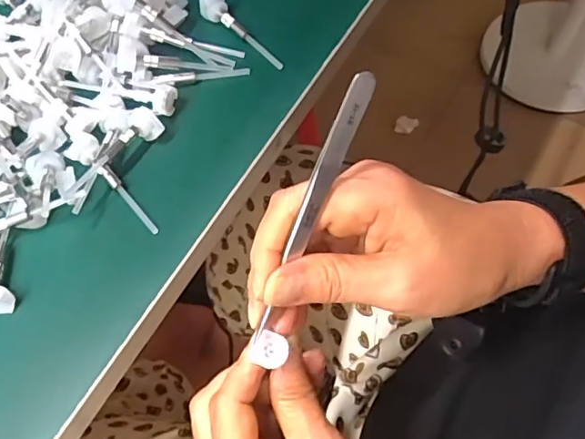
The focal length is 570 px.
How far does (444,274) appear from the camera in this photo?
24.6cm

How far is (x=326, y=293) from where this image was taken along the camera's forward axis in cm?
24.9

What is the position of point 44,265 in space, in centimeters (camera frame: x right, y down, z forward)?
(-12.8, 2.4, 28.6)

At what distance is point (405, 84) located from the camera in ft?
4.147

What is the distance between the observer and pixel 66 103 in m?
0.312

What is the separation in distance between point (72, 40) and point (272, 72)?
11.7 cm

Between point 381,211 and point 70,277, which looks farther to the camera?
point 70,277

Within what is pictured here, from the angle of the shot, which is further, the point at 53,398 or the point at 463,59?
the point at 463,59

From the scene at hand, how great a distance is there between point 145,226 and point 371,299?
0.403ft

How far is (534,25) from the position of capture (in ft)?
3.753

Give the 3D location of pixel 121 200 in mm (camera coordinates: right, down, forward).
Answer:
(-91, -10, 298)

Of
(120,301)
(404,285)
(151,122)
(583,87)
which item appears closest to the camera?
(404,285)

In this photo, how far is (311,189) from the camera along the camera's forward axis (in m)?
0.236

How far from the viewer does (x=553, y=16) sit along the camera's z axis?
116.0 centimetres

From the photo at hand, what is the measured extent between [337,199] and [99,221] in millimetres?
133

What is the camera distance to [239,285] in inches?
25.69

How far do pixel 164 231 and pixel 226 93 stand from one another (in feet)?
0.315

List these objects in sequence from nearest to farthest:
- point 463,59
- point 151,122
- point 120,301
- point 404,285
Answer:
1. point 404,285
2. point 120,301
3. point 151,122
4. point 463,59

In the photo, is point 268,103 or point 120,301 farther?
point 268,103

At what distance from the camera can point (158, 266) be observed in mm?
283

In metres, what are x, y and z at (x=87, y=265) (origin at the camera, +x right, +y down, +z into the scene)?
(-0.105, 0.024, 0.287)

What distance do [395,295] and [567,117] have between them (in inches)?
41.09

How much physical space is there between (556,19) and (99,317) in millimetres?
1165
